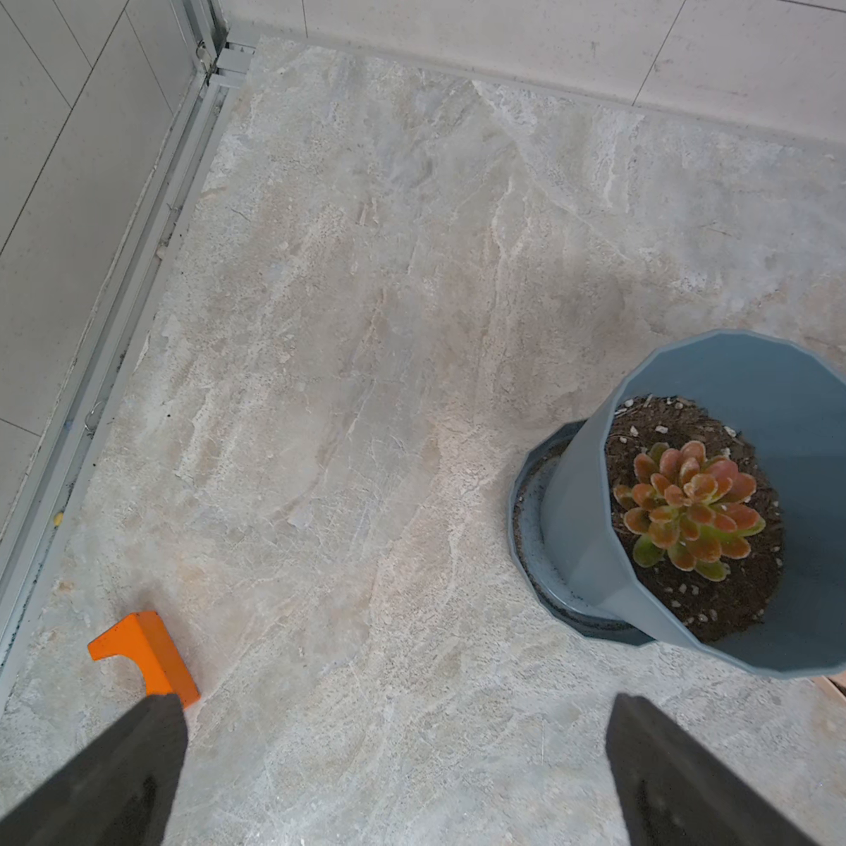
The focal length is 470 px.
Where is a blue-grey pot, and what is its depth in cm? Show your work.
Pixel: (826, 445)
Opposite edges: (677, 644), (821, 360)
Span in the image = sqrt((821 - 677)**2 + (644 - 360)**2) = 318 px
True span ~ 14.3 cm
Distance = focal length * true span / span in the image = 470 * 14.3 / 318 = 21.1 cm
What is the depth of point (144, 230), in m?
0.40
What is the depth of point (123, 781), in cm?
7.4
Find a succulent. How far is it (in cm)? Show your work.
Pixel: (690, 518)
Opposite edges: (656, 563), (719, 456)
Span in the image = sqrt((719 - 656)**2 + (563 - 456)**2) = 124 px
True span ~ 6.0 cm
Distance = focal length * true span / span in the image = 470 * 6.0 / 124 = 22.7 cm
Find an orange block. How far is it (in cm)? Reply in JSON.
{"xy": [135, 639], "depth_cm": 26.4}
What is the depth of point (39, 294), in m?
0.34
